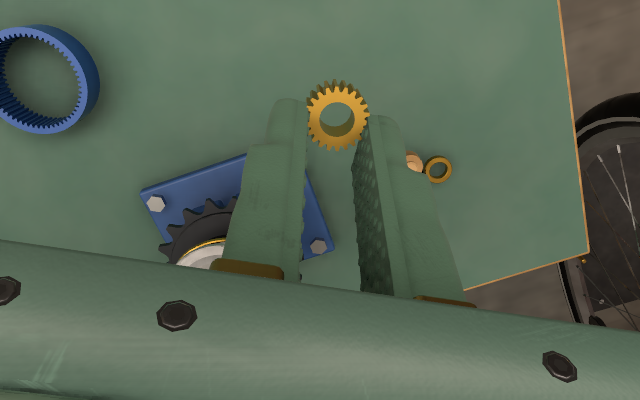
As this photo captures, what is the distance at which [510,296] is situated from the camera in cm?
139.7

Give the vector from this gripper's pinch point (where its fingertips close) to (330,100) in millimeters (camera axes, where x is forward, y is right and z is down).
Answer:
(-11, 0, -9)

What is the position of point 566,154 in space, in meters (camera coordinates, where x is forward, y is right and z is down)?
(0.303, 0.154, -0.028)

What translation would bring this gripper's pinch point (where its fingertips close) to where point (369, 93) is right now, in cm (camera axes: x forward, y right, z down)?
(13.0, 2.5, -4.2)

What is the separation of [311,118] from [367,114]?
17 mm

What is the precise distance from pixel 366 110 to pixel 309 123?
18 millimetres

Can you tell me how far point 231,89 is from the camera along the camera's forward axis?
27.7 cm

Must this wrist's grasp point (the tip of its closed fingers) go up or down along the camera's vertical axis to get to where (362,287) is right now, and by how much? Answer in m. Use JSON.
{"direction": "down", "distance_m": 0.040}

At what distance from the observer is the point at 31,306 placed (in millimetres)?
56

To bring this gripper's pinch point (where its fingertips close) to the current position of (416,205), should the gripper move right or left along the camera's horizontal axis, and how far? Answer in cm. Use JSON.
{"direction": "right", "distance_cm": 1.9}

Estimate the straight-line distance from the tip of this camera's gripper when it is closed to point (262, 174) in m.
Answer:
0.05

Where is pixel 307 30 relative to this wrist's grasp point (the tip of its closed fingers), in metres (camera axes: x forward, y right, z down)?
(0.114, -0.010, -0.073)

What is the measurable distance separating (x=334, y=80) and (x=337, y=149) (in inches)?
0.82

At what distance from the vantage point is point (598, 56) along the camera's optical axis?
44.27 inches

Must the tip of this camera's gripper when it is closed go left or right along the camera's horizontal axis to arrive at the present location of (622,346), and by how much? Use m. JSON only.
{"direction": "right", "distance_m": 0.040}

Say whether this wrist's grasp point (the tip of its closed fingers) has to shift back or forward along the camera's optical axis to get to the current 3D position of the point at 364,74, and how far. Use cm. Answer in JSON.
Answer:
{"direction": "forward", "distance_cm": 12.5}

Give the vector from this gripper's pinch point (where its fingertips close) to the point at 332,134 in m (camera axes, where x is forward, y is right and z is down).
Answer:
(-0.004, 0.000, 0.000)

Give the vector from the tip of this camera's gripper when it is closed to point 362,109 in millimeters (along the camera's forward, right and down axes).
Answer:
(-9, 9, -6)

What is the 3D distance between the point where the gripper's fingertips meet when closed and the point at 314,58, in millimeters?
134

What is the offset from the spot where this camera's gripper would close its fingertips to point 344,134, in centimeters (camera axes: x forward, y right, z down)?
(-0.6, 0.4, 0.0)
